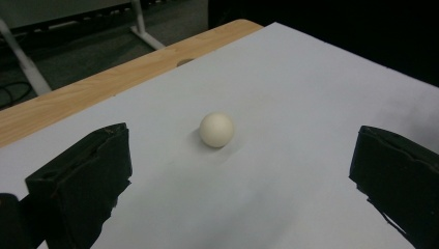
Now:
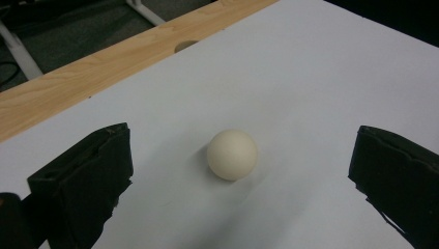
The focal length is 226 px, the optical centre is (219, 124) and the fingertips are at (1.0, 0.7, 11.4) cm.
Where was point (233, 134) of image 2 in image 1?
[216, 115]
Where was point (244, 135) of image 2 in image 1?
[225, 116]
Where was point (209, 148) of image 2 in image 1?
[200, 128]
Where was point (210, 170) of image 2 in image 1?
[202, 141]
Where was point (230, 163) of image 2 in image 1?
[214, 133]
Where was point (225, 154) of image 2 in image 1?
[210, 127]
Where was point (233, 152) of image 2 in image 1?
[216, 125]
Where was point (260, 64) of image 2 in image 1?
[243, 75]
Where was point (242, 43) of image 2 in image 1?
[229, 60]
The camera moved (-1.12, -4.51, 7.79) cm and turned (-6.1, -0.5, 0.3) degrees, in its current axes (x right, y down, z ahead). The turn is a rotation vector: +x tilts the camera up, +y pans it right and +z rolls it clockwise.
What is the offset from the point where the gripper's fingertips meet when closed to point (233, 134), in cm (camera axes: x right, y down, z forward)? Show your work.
Same point in image 1: (216, 115)
Lens distortion: small
With the camera's turn undone = (216, 115) rotated by (6.1, 0.5, -0.3) degrees = (218, 91)
Shift in y = 91 − 134 = -43 px
Pixels from centre = 91 − 124 = -33 px
Depth = (focal length × move down − pixels from centre × move ahead) / shift = (226 × (-4.51) − (-33) × 7.79) / (-43) = (-1019.26 − (-257.07)) / (-43) = -762.19 / (-43) = 17.7 cm
Right of the camera = (x − centre x) × depth / focal length = (233 − 219) × 17.7 / 226 = 1.1 cm
Down from the camera = (y − centre y) × depth / focal length = (134 − 124) × 17.7 / 226 = 0.8 cm
From the fingertips = (right, down, depth) − fingertips = (1.1, 0.8, 17.7) − (1.0, 0.7, 11.4) = (0.1, 0.1, 6.3) cm
If I closed now, would that point be between the fingertips? no
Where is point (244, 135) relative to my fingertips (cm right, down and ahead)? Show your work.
Same point in image 1: (225, 116)
Lens distortion: small
With the camera's turn undone = (225, 116) rotated by (6.1, 0.5, -0.3) degrees = (227, 92)
Shift in y = 92 − 135 = -43 px
Pixels from centre = 92 − 124 = -32 px
Depth = (focal length × move down − pixels from centre × move ahead) / shift = (226 × (-4.51) − (-32) × 7.79) / (-43) = (-1019.26 − (-249.28)) / (-43) = -769.98 / (-43) = 17.9 cm
Right of the camera = (x − centre x) × depth / focal length = (244 − 219) × 17.9 / 226 = 2.0 cm
Down from the camera = (y − centre y) × depth / focal length = (135 − 124) × 17.9 / 226 = 0.9 cm
From the fingertips = (right, down, depth) − fingertips = (2.0, 0.9, 17.9) − (1.0, 0.7, 11.4) = (1.0, 0.2, 6.5) cm
If I closed now, would that point be between the fingertips? no
